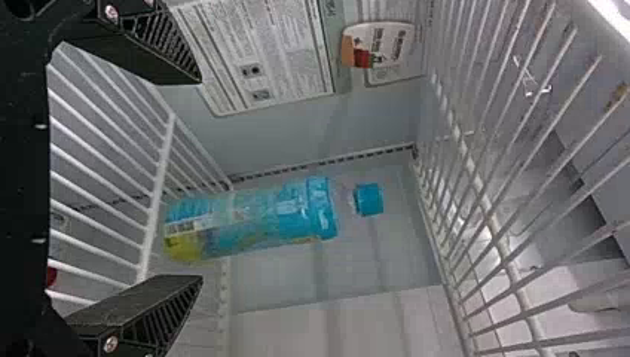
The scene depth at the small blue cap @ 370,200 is 290 mm.
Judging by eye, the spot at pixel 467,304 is 336 mm from the camera.
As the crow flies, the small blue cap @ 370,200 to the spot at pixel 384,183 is 199 mm.
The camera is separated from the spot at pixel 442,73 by 295 mm.
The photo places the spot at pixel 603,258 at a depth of 368 mm.
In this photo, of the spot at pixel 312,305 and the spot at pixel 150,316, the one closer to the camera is the spot at pixel 150,316.
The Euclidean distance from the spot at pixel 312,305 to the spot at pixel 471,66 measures 317 mm.
